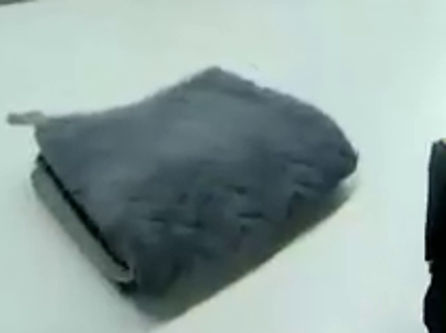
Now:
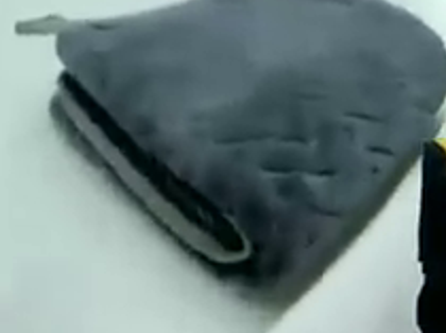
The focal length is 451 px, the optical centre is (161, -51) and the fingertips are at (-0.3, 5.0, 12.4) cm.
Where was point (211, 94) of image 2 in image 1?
[126, 169]
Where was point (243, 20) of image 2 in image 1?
[176, 115]
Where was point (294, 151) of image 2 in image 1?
[177, 210]
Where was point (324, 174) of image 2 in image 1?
[194, 227]
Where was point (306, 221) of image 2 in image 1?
[172, 257]
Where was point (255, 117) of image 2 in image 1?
[154, 186]
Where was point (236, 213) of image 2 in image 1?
[125, 248]
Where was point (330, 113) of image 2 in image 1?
[211, 185]
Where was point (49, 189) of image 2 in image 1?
[21, 237]
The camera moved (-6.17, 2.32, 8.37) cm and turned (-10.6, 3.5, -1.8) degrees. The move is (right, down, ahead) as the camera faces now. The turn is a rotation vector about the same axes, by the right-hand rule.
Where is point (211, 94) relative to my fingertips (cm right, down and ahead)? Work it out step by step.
Match in image 1: (126, 169)
Lens distortion: significant, but it mostly cancels in the depth
With the camera's turn undone = (126, 169) rotated by (10.6, -3.5, 1.8) degrees = (96, 73)
Shift in x = 96 − 211 = -115 px
Pixels from centre = 96 − 161 = -65 px
Depth = (focal length × move right − pixels from centre × move ahead) / shift = (451 × (-6.17) − (-65) × 8.37) / (-115) = (-2782.67 − (-544.05)) / (-115) = -2238.62 / (-115) = 19.5 cm
Right of the camera ≈ 2.2 cm
Down from the camera ≈ 6.5 cm
From the fingertips = (right, down, depth) − fingertips = (2.2, 6.5, 19.5) − (-0.3, 5.0, 12.4) = (2.5, 1.5, 7.1) cm
If I closed now, would that point be between the fingertips? no
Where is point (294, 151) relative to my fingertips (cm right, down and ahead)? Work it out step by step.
Match in image 1: (177, 210)
Lens distortion: too large to triangulate
Estimated depth ≈ 15.4 cm
Right of the camera ≈ 5.0 cm
Down from the camera ≈ 7.7 cm
From the fingertips = (right, down, depth) − fingertips = (5.0, 7.7, 15.4) − (-0.3, 5.0, 12.4) = (5.3, 2.7, 3.0) cm
If I closed now, would that point be between the fingertips? no
